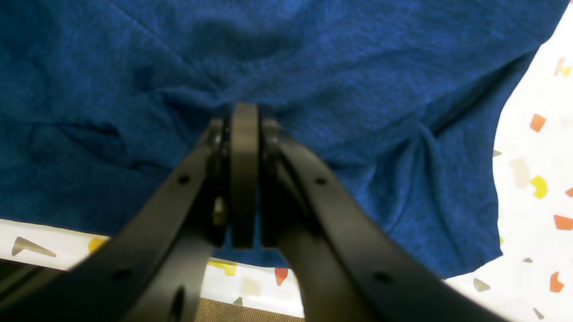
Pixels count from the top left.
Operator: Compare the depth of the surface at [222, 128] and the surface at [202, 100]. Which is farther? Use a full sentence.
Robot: Comparing the surface at [202, 100] and the surface at [222, 128], the more distant object is the surface at [202, 100].
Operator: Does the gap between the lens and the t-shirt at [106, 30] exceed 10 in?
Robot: No.
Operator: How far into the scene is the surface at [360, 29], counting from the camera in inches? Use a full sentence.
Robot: The z-distance from the camera to the surface at [360, 29] is 6.1 in.
